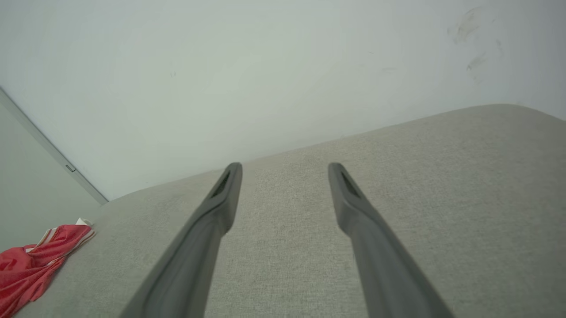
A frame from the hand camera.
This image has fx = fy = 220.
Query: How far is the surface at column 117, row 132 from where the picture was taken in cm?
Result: It's roughly 74.8 cm from the lens.
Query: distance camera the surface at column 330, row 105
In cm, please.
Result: It's roughly 60.6 cm from the lens.
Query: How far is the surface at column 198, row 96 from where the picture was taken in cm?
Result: Roughly 64.0 cm.
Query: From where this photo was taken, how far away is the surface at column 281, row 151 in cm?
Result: The surface at column 281, row 151 sits about 70.2 cm away.
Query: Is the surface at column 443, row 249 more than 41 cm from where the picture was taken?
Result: No.
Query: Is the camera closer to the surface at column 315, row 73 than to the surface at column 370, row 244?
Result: No.
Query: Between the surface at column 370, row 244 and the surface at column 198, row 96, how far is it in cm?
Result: Looks like 67.0 cm.
